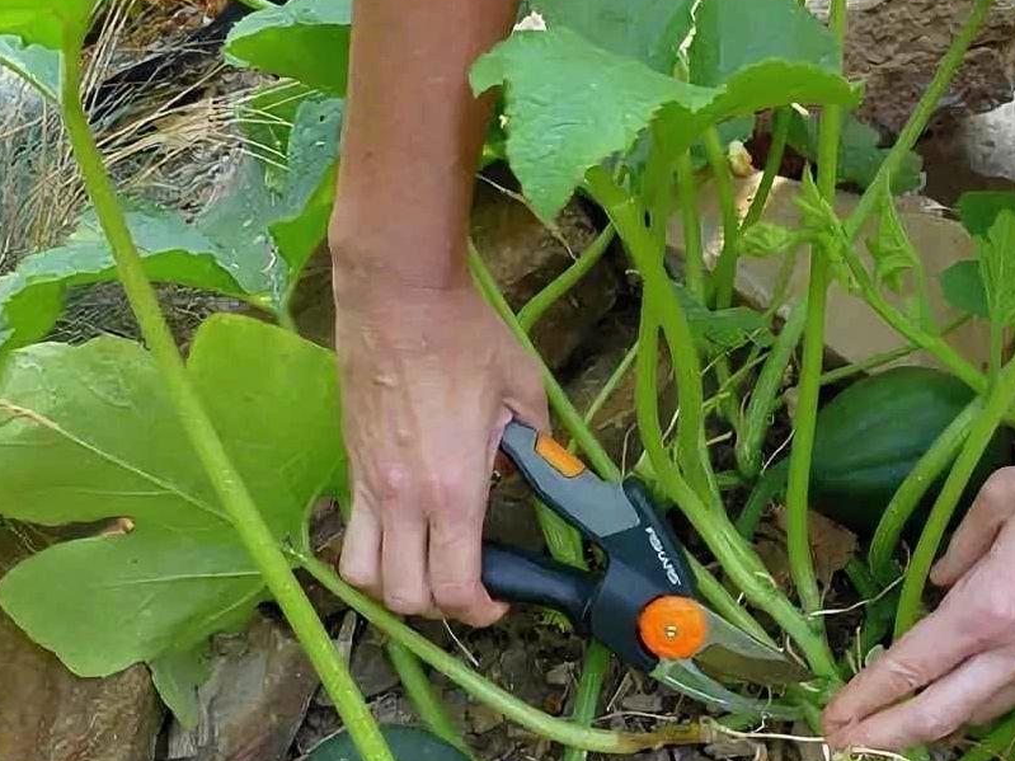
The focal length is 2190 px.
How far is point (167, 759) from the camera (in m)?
1.17
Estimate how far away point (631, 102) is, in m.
0.80
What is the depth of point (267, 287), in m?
1.09
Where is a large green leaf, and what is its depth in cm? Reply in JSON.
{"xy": [153, 484], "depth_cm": 104.0}
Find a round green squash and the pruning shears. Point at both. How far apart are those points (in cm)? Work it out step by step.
Round green squash: pixel (888, 444), depth: about 115.9 cm
Pruning shears: pixel (628, 583), depth: about 105.3 cm
Gap in the image plane: about 15.0 cm
Depth gap = 115.9 - 105.3 = 10.6 cm
Distance = sqrt(gap in the image plane^2 + depth gap^2) = sqrt(15.0^2 + 10.6^2) = 18.4 cm
